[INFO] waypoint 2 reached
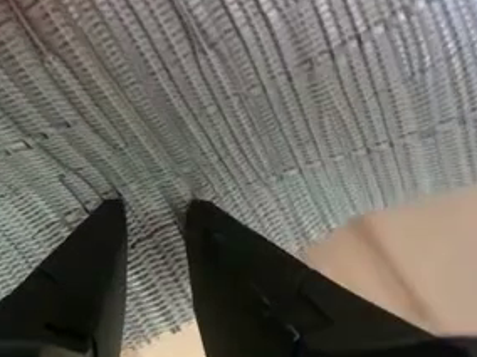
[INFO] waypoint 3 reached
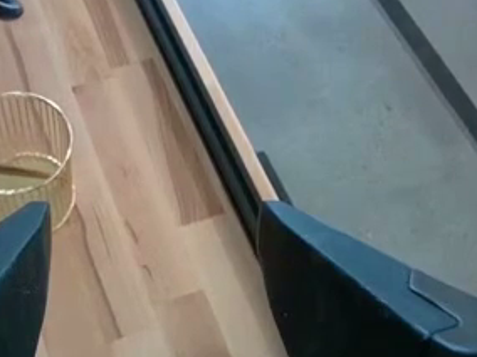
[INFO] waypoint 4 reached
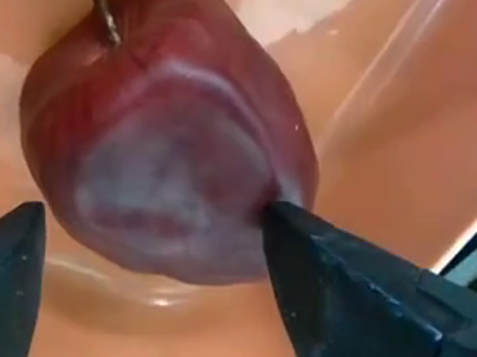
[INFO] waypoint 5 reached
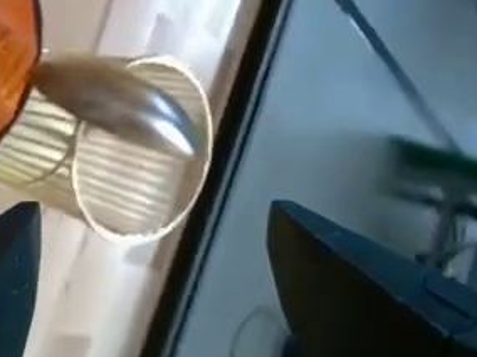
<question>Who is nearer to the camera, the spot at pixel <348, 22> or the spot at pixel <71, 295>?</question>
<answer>The spot at pixel <71, 295></answer>
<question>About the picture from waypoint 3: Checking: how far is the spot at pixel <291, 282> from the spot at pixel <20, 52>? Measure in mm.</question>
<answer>482 millimeters</answer>
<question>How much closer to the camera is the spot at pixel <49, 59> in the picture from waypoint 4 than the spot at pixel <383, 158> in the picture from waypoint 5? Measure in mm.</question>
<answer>2656 millimeters</answer>
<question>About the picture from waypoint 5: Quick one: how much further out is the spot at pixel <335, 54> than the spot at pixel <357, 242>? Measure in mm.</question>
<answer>2118 millimeters</answer>
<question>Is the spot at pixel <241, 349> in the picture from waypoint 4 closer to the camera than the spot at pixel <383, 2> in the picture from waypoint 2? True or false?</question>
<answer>False</answer>
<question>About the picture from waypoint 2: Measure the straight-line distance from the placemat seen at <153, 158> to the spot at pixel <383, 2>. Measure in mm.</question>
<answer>47 millimeters</answer>
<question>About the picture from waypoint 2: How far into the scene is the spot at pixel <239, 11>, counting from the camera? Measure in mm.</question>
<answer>91 millimeters</answer>
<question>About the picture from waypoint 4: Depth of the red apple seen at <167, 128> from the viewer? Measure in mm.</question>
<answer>108 millimeters</answer>
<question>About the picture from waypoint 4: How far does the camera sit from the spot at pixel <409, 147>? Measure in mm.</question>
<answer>161 millimeters</answer>
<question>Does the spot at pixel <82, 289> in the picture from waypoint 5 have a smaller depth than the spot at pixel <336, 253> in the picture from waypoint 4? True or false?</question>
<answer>False</answer>
